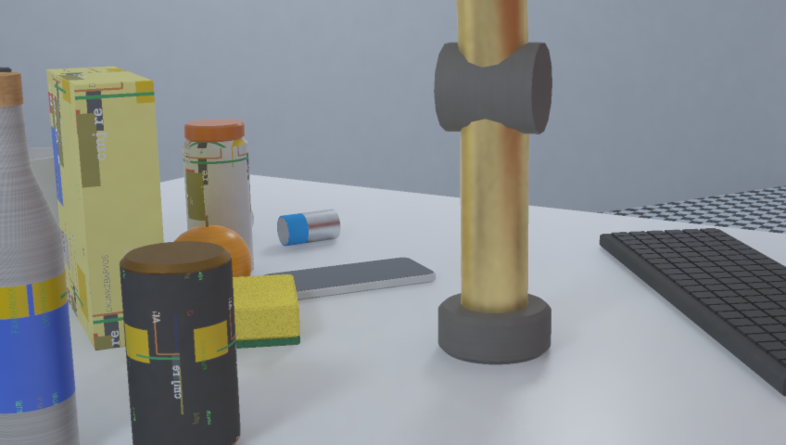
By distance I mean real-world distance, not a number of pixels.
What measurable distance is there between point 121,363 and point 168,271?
0.231m

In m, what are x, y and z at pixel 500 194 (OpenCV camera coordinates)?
(0.078, -0.020, 0.810)

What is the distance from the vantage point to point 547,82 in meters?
0.820

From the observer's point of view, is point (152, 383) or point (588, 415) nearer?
point (152, 383)

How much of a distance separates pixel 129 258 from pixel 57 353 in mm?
69

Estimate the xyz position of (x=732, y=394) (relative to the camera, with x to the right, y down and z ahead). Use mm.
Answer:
(230, 116, 757)

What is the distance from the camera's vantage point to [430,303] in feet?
3.213

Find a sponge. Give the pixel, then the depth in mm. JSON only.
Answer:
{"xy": [266, 311], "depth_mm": 866}

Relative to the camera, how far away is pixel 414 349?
0.859 m

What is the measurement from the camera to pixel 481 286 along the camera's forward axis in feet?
2.716

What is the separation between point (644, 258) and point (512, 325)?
11.30 inches

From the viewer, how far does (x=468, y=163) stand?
32.12 inches

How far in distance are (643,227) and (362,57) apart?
8.930 feet

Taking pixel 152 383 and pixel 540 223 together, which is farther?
pixel 540 223

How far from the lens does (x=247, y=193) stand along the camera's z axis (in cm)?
105.6

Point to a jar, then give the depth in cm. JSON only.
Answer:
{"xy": [218, 176], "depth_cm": 103.2}

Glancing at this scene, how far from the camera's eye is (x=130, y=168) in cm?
85.4

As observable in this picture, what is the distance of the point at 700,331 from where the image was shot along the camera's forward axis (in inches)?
35.03

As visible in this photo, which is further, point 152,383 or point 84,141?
point 84,141
